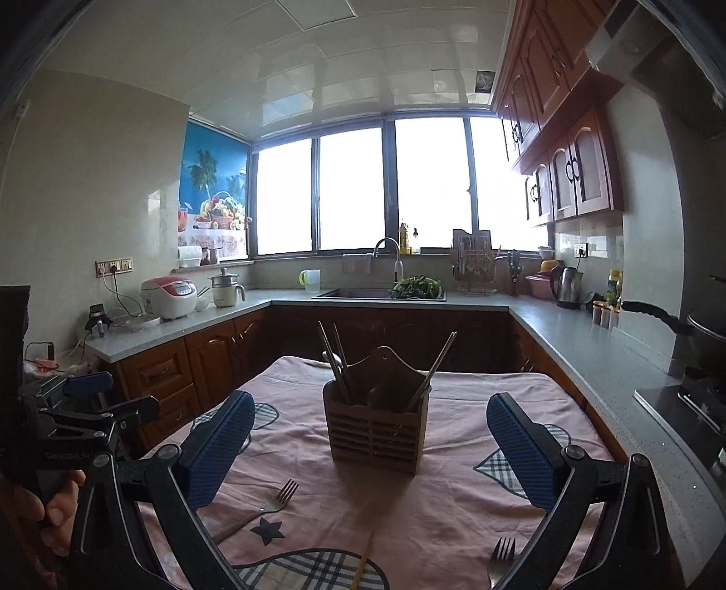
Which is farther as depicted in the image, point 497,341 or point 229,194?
point 229,194

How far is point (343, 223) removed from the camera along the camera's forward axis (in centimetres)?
226.6

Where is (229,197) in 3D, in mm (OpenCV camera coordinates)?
(-1234, -1006, 2104)

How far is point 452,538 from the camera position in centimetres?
24.1

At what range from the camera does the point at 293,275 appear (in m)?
2.257

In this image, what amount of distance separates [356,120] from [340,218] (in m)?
0.915

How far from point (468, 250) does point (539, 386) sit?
4.141 ft

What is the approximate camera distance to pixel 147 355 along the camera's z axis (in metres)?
0.846

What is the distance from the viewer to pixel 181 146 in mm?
1342

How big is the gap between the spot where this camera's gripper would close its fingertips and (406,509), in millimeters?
288

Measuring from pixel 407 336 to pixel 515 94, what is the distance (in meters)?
1.632

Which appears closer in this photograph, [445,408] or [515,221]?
[445,408]

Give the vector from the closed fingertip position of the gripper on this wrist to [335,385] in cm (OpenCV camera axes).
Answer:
(-5.3, 7.5, 28.3)

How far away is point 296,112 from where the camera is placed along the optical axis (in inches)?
72.13

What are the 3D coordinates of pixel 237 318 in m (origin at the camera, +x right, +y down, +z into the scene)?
(-0.719, 0.040, 1.406)

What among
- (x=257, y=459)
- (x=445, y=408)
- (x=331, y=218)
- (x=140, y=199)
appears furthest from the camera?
(x=331, y=218)

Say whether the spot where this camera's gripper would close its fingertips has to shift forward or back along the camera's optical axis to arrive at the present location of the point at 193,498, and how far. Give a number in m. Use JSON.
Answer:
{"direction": "back", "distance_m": 0.075}

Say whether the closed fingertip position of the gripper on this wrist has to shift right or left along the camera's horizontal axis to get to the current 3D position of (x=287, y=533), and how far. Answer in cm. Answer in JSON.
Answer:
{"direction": "left", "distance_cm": 10.2}

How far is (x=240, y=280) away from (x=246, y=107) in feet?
4.818

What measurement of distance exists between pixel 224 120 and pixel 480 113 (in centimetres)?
211.0

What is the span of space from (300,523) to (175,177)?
6.586ft

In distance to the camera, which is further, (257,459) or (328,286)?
(328,286)

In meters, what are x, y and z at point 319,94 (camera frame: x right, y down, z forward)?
(-0.365, -1.588, 1.566)

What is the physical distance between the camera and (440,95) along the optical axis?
62.50 inches

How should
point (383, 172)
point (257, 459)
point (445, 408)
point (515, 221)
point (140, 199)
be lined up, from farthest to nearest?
point (383, 172) > point (515, 221) > point (140, 199) > point (445, 408) > point (257, 459)

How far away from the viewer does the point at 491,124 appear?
176.2 cm

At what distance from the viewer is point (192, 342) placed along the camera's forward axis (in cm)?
110.0
